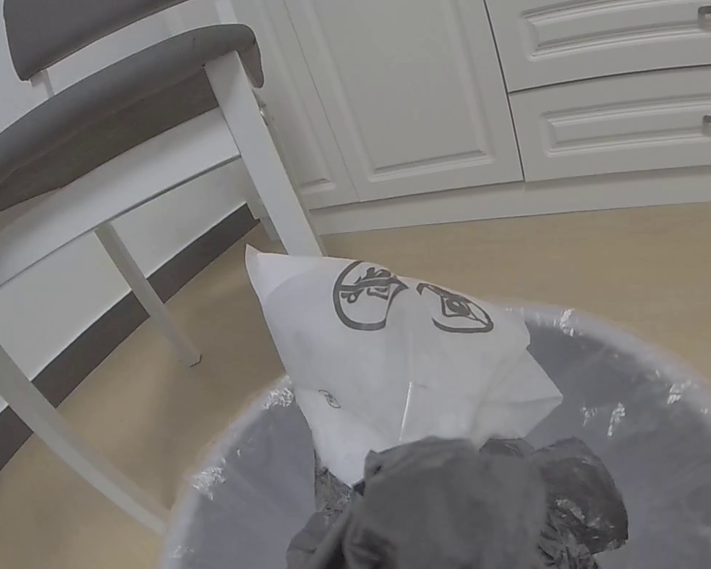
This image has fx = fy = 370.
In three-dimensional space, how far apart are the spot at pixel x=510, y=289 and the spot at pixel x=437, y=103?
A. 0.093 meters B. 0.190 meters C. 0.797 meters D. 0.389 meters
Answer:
D
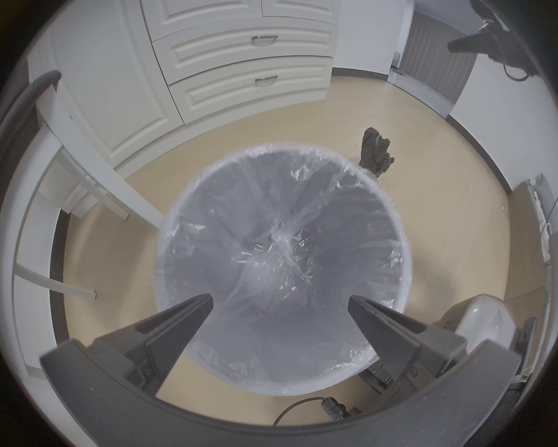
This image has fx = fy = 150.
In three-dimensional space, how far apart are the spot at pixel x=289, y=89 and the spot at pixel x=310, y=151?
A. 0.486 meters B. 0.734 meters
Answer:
B
